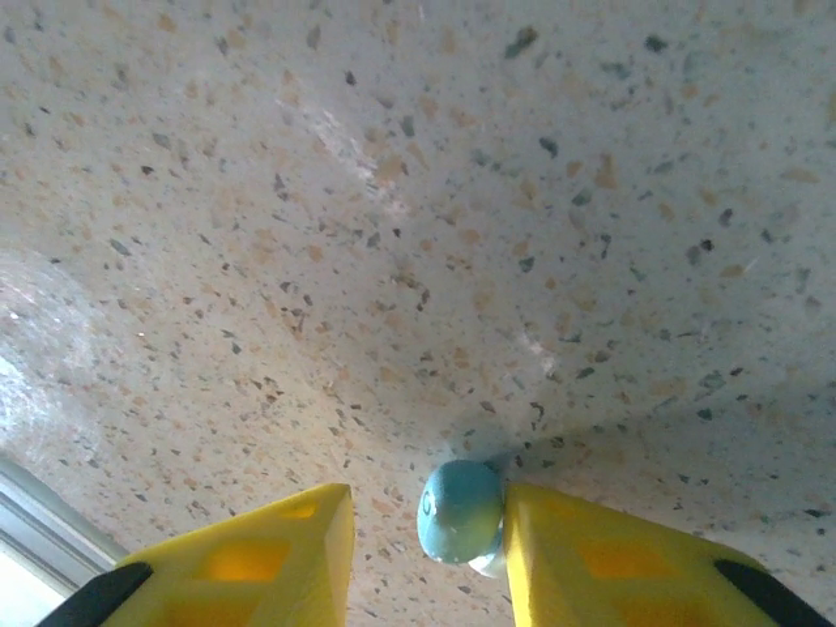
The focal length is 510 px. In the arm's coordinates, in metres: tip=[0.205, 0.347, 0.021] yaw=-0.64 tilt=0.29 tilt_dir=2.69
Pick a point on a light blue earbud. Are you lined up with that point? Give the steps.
Light blue earbud: at (460, 510)
Spot straight below the gripper: (427, 508)
Gap right in the picture ≈ 0.007 m
Gap up in the picture ≈ 0.004 m
Picture right, in the arm's axes = (cos(yaw), sin(yaw)) = (cos(-0.64), sin(-0.64)) = (0.802, -0.597)
Picture up, in the arm's axes = (-sin(yaw), cos(yaw)) = (0.597, 0.802)
Move = gap right × picture right + gap up × picture up = 0.007 × (0.802, -0.597) + 0.004 × (0.597, 0.802) = (0.008, -0.001) m
Goal = tip + move = (0.205, 0.347) + (0.008, -0.001) = (0.213, 0.346) m
Length of the move = √(0.008² + (-0.001)²) = 0.008 m
Lined up (within 0.02 m)? 0.008 < 0.02, so yes
